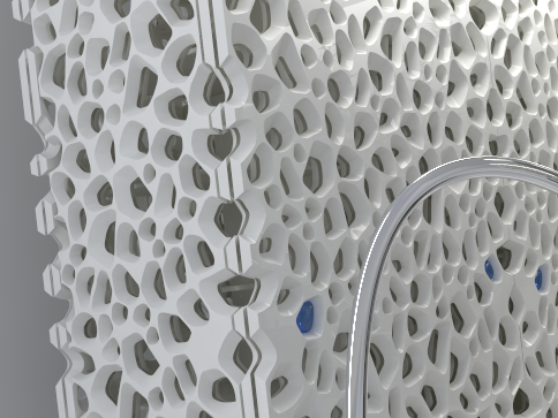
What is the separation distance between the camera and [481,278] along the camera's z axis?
5.12 meters

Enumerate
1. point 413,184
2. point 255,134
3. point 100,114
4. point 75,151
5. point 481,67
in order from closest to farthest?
point 413,184 < point 255,134 < point 75,151 < point 100,114 < point 481,67

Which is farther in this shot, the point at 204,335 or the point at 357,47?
the point at 357,47

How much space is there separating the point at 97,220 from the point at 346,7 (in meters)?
1.40

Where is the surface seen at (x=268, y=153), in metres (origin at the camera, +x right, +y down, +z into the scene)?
(-0.04, -0.21, 3.96)

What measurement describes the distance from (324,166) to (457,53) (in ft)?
4.55

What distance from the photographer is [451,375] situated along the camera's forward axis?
4.89 meters

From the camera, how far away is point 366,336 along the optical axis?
9.02 ft

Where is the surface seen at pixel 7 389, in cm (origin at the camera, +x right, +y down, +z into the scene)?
(-150, 100, 551)

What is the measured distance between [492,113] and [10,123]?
8.74 ft

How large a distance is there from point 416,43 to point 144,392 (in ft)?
6.74

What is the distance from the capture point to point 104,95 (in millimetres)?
4271

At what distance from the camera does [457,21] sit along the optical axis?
5.19 m

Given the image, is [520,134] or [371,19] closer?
[371,19]

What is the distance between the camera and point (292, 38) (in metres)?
4.14

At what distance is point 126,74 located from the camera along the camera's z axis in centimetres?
418

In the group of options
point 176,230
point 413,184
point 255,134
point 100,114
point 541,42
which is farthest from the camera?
point 541,42

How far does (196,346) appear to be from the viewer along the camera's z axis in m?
3.97

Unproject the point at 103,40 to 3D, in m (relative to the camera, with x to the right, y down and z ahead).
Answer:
(-0.74, -0.70, 4.30)

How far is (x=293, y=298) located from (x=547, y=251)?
2.23m

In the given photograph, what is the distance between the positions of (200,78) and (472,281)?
1.83 meters

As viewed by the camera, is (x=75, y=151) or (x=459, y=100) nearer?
(x=75, y=151)

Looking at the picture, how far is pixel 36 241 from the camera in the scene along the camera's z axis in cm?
581
